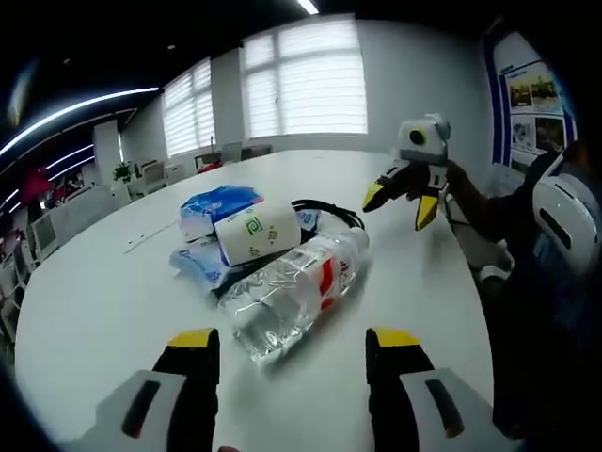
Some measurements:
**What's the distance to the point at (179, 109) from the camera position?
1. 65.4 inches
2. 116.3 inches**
2. 116.3 inches

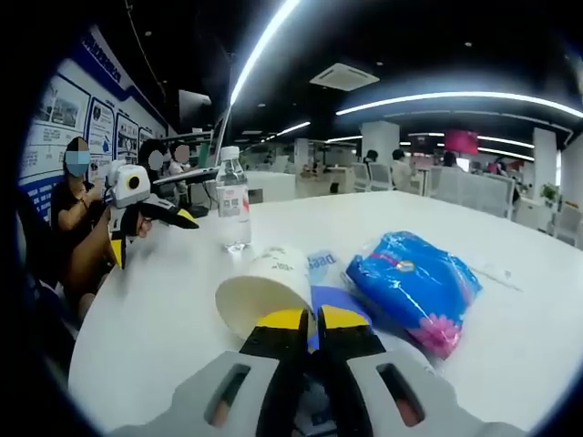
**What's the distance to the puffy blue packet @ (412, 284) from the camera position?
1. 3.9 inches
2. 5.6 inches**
2. 5.6 inches

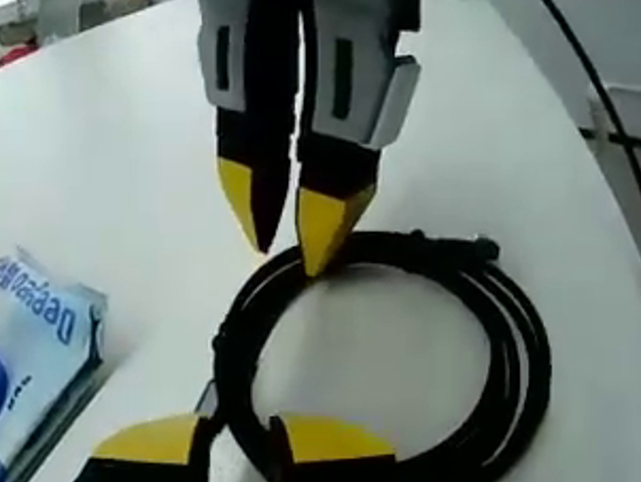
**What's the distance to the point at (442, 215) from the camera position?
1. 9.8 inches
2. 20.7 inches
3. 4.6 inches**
1. 9.8 inches

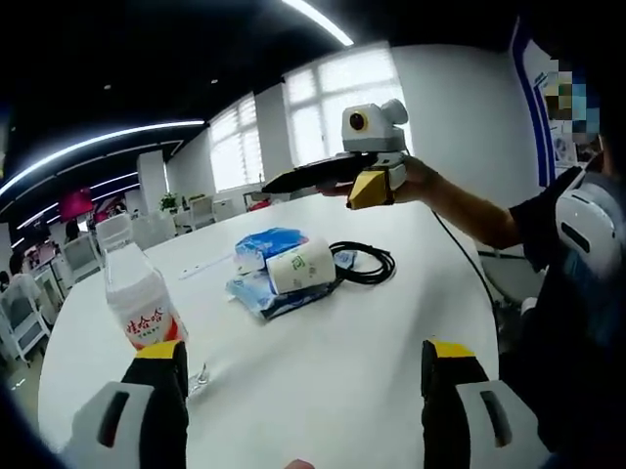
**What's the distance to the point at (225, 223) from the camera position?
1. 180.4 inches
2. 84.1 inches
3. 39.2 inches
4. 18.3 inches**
3. 39.2 inches

